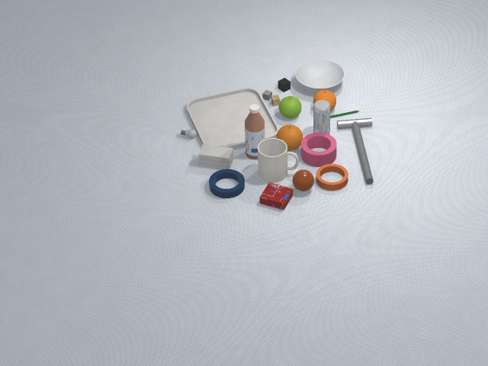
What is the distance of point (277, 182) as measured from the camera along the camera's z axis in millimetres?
4097

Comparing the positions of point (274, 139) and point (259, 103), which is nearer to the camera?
point (274, 139)

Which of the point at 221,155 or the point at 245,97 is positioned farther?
the point at 245,97

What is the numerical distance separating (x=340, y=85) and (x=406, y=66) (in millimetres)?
249

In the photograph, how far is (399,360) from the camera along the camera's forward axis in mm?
3546

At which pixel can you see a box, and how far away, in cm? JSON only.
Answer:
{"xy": [216, 156], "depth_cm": 412.5}

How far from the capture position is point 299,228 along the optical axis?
12.927 ft

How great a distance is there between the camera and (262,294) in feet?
12.271

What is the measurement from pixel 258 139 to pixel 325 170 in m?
0.228

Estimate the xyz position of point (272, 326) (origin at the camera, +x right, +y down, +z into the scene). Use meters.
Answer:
(0.078, 0.393, 3.648)

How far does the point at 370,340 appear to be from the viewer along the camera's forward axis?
3601 mm

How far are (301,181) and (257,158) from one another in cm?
22.0

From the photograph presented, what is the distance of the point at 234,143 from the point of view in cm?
423.8

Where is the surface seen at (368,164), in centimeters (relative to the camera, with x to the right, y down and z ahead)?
(38.5, -5.8, 411.7)

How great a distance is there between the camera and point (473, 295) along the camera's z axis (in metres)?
3.717

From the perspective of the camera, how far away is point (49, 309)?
371.8 cm

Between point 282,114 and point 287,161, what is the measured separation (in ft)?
0.886

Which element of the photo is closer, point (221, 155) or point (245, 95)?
point (221, 155)
